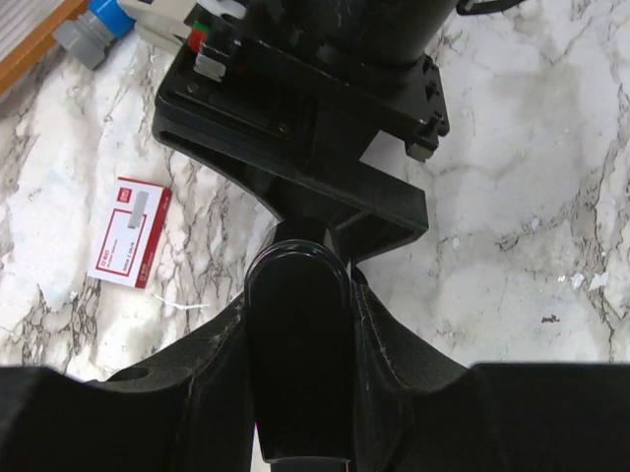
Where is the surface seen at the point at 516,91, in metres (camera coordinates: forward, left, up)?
(0.256, -0.123, 0.088)

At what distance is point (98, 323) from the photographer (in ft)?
0.949

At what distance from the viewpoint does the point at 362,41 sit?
0.136m

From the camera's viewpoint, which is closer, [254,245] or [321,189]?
[321,189]

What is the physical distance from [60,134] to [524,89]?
13.06 inches

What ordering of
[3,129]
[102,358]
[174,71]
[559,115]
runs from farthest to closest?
1. [3,129]
2. [102,358]
3. [559,115]
4. [174,71]

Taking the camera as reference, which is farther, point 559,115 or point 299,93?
point 559,115

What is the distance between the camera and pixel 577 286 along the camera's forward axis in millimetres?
225

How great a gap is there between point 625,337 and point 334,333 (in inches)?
7.88

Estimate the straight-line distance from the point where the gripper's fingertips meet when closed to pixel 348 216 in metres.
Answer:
0.040

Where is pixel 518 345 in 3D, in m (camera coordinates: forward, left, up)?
(0.226, -0.111, -0.060)

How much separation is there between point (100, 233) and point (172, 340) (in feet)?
0.314

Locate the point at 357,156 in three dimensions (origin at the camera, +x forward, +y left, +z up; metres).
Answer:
(0.172, -0.017, 0.032)

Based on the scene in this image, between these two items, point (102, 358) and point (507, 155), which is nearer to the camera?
point (507, 155)

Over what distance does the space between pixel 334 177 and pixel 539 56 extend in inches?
7.61

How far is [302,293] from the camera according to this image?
10.3cm

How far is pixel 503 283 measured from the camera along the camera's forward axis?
0.770ft

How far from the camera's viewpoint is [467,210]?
24.8 centimetres

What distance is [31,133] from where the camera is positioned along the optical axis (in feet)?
1.112

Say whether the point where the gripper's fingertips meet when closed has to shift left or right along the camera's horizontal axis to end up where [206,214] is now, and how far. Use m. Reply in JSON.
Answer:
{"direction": "left", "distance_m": 0.071}

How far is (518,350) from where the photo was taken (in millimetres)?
226

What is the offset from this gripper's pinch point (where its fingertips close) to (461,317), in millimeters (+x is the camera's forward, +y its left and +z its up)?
(87, -84, -25)

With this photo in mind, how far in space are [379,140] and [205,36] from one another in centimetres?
15.1

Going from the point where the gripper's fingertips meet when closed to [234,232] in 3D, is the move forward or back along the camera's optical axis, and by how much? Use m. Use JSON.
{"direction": "forward", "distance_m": 0.131}

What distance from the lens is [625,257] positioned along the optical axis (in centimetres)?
22.3

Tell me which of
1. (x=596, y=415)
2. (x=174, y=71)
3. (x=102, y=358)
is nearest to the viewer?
(x=596, y=415)

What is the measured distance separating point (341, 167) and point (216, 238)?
0.151m
